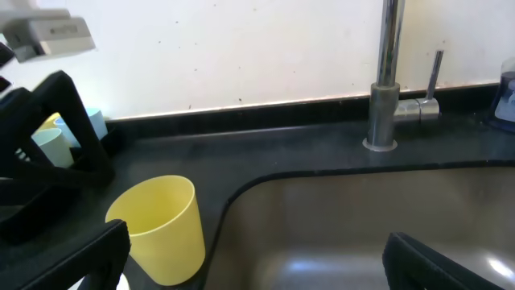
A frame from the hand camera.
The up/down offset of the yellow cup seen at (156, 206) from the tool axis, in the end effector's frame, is 104 mm down.
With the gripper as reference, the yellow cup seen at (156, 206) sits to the left.
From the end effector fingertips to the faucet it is 343 mm.
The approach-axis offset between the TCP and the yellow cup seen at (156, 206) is 136 mm.
